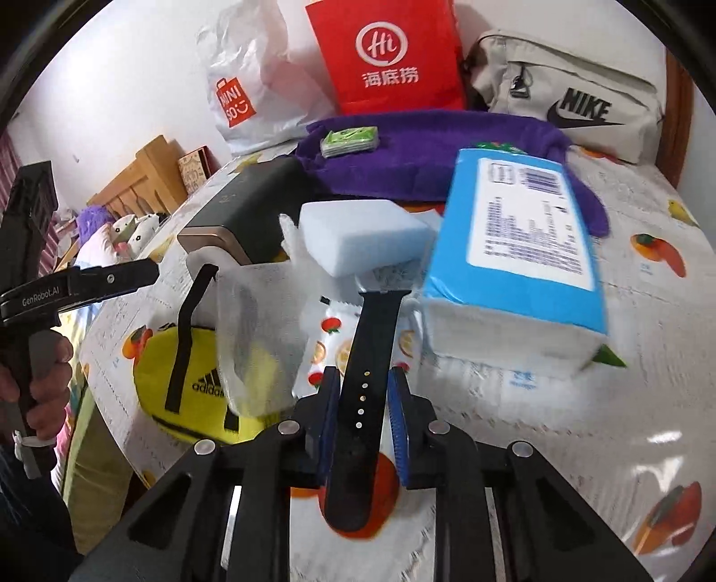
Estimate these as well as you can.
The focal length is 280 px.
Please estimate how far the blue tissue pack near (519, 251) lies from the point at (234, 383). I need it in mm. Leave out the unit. 159
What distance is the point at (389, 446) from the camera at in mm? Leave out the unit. 130
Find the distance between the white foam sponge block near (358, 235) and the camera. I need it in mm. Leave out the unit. 155
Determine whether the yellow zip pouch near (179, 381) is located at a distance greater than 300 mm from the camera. No.
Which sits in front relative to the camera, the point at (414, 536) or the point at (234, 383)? point at (414, 536)
